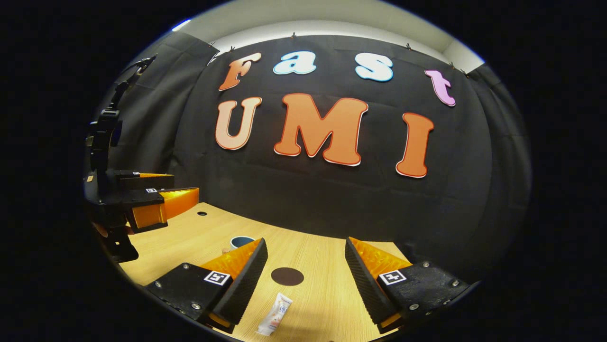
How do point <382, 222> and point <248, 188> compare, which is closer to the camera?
Point <382, 222>.
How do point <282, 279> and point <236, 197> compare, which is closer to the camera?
Point <282, 279>.
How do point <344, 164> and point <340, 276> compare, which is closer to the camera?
Point <340, 276>.
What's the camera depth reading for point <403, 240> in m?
About 0.536 m.
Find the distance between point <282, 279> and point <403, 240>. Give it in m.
About 0.564 m.
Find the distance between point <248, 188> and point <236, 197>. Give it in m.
About 0.101 m.
